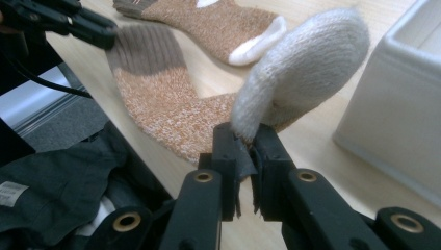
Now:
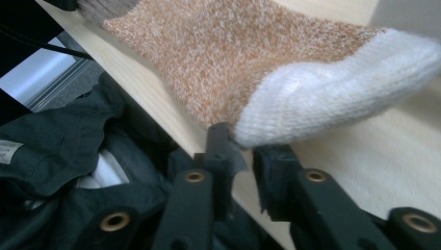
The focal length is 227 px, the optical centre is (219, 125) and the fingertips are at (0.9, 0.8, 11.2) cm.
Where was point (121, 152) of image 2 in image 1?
[120, 200]
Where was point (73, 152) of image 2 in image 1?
[75, 198]
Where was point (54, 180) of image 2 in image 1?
[57, 228]
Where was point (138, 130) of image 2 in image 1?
[138, 179]
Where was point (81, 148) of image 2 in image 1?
[84, 195]
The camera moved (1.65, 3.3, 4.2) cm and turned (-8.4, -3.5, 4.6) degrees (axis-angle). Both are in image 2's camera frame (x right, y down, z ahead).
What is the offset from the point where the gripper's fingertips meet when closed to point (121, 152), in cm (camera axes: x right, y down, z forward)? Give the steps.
In image 1: (120, 200)
Lens distortion: small
Corrected for the turn = (120, 200) rotated by (8.4, 3.5, -4.6) degrees = (144, 170)
Shift in x = 144 − 121 = 23 px
Pixels from centre = 144 − 219 = -75 px
Depth = (focal length × move right − pixels from centre × move ahead) / shift = (227 × 1.65 − (-75) × 4.2) / 23 = (374.55 − (-315)) / 23 = 689.55 / 23 = 30.0 cm
Right of the camera ≈ -13.1 cm
Down from the camera ≈ 3.6 cm
From the fingertips = (right, down, depth) − fingertips = (-13.1, 3.6, 30.0) − (0.9, 0.8, 11.2) = (-14.0, 2.8, 18.8) cm
Between the fingers? no
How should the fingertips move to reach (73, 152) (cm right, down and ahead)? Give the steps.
In image 1: (75, 198)
Lens distortion: small
Corrected for the turn = (75, 198) rotated by (8.4, 3.5, -4.6) degrees = (103, 171)
Shift in x = 103 − 73 = 30 px
Pixels from centre = 103 − 219 = -116 px
Depth = (focal length × move right − pixels from centre × move ahead) / shift = (227 × 1.65 − (-116) × 4.2) / 30 = (374.55 − (-487.2)) / 30 = 861.75 / 30 = 28.7 cm
Right of the camera ≈ -18.7 cm
Down from the camera ≈ 3.4 cm
From the fingertips = (right, down, depth) − fingertips = (-18.7, 3.4, 28.7) − (0.9, 0.8, 11.2) = (-19.6, 2.6, 17.5) cm
Between the fingers? no
